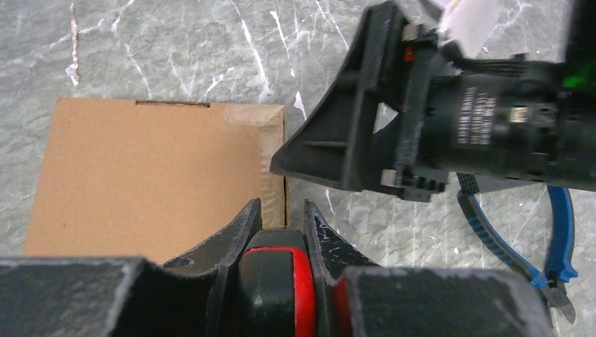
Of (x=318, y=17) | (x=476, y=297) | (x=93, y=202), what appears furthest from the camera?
(x=318, y=17)

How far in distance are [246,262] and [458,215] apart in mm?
306

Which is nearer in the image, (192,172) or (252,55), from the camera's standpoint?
(192,172)

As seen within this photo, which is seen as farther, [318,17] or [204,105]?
[318,17]

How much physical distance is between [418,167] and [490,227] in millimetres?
197

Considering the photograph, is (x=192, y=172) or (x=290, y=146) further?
(x=192, y=172)

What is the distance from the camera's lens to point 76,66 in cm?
31.4

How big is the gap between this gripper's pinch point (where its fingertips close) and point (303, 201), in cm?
15.6

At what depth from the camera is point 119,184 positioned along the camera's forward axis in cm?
22.4

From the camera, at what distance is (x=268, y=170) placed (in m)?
0.24

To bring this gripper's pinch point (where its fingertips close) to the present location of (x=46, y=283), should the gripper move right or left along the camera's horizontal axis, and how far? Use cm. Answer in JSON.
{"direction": "left", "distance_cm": 2.1}

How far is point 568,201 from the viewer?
1.051 feet

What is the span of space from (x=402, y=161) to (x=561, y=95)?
0.235 ft

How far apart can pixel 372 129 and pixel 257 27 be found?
25.4cm

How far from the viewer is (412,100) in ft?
0.52

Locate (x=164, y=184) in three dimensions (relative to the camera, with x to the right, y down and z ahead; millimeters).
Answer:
(-100, 10, 229)

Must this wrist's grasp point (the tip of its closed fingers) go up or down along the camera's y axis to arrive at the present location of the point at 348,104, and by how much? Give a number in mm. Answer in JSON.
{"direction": "up", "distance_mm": 57}

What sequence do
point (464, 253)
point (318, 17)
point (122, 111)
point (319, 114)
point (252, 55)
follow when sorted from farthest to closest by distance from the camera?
1. point (318, 17)
2. point (252, 55)
3. point (464, 253)
4. point (122, 111)
5. point (319, 114)

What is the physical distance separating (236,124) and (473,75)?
0.17 m

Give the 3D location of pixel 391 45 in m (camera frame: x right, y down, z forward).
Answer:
(0.049, -0.065, 0.156)

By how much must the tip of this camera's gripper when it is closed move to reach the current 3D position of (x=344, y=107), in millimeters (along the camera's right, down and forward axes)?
(35, -55, 34)

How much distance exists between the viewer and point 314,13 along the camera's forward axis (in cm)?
37.1

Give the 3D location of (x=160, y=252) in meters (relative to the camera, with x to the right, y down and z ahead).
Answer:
(-0.098, 0.059, 0.216)

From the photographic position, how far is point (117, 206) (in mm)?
220

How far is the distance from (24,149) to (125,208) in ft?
0.51

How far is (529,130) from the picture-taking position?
0.14 m

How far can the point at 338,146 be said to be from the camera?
0.584 ft
